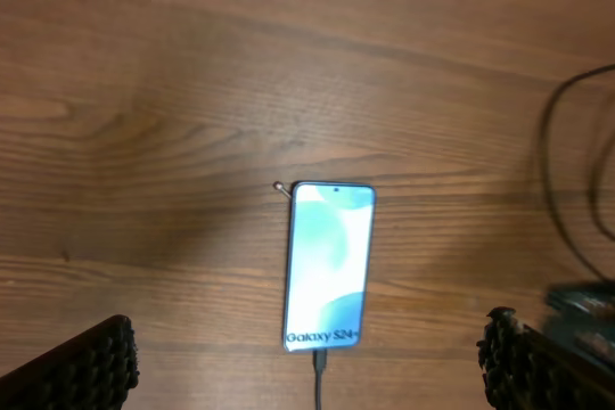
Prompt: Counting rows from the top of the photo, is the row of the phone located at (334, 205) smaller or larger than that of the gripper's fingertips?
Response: Smaller.

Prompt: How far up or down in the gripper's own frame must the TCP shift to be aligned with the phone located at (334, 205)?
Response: 7.1 cm down.

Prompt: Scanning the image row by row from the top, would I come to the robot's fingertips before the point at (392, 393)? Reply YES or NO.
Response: YES.

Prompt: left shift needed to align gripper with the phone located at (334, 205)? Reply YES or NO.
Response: NO.

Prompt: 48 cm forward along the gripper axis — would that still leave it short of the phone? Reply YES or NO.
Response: NO.

